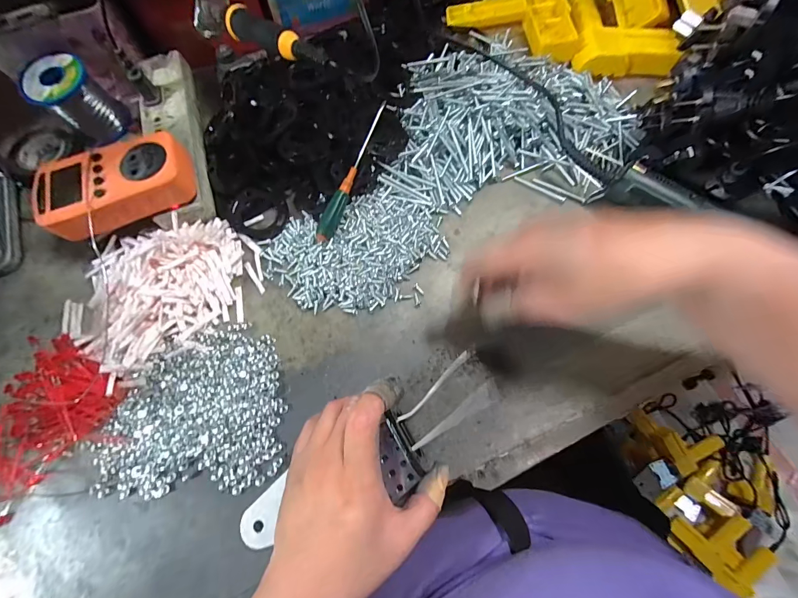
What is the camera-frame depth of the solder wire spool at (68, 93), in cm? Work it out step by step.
Edges: (26, 66), (131, 132)
Actual size parallel to the image plane ≈ 13.5 cm
Size in pixels = sqrt((131 - 26)^2 + (132 - 66)^2) = 124 px
Focal length ≈ 350 px
Depth = focal length * actual size / size in pixels = 350 * 13.5 / 124 = 38.1 cm
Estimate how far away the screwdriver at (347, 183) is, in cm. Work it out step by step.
Edges: (383, 101), (319, 242)
Actual size parallel to the image plane ≈ 15.2 cm
Size in pixels = sqrt((383 - 319)^2 + (242 - 101)^2) = 155 px
Depth = focal length * actual size / size in pixels = 350 * 15.2 / 155 = 34.3 cm
